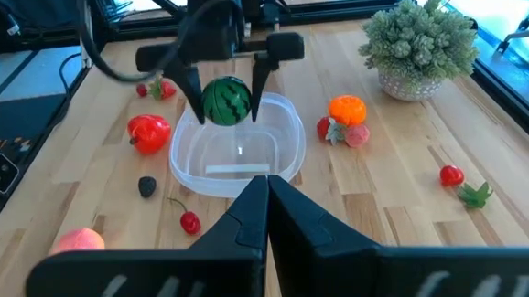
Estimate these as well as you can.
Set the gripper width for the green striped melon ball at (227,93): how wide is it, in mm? 53 mm or so.
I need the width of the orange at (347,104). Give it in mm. Roughly 51 mm.
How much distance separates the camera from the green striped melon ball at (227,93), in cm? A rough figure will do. Roughly 33 cm from the viewpoint.
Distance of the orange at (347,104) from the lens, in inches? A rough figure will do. It's roughly 17 in from the lens.
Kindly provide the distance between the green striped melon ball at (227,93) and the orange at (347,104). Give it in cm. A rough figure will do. Around 20 cm, point to point.
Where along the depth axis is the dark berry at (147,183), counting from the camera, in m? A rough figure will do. It's roughly 0.39 m from the lens.
